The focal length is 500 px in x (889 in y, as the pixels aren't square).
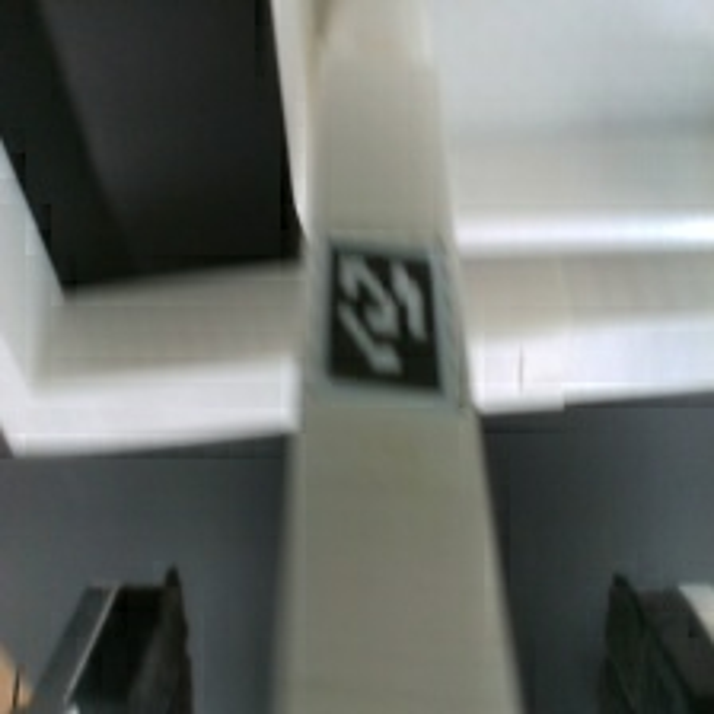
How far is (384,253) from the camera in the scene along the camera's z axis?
99 mm

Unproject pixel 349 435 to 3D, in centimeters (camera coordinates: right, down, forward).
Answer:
(-0.2, 0.8, 8.2)

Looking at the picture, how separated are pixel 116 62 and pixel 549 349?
160 mm

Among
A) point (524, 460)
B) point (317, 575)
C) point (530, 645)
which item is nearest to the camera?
point (317, 575)

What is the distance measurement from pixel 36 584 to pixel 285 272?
0.766 feet

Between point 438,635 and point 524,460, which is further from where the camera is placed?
point 524,460

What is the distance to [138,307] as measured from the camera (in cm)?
20.9

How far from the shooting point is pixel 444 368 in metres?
0.088

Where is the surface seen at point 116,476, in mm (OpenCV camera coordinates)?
(-131, 38, 270)

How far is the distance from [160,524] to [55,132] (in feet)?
0.466

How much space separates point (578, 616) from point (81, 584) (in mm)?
306

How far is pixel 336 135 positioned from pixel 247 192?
85 mm

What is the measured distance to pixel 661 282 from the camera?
167mm

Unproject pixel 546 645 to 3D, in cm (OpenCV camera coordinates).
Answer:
(11.6, 10.4, 31.9)

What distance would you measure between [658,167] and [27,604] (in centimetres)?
38.1

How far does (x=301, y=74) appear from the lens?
14.0 centimetres

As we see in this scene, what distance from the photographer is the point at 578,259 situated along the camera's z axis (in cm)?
17.4

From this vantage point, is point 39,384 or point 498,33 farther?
point 39,384

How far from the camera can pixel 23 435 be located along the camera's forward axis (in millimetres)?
208

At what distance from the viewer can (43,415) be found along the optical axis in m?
0.204

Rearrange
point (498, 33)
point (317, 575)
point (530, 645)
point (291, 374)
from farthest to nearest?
point (530, 645)
point (291, 374)
point (498, 33)
point (317, 575)

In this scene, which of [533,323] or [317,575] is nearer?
[317,575]

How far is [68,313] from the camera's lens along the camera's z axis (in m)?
0.213
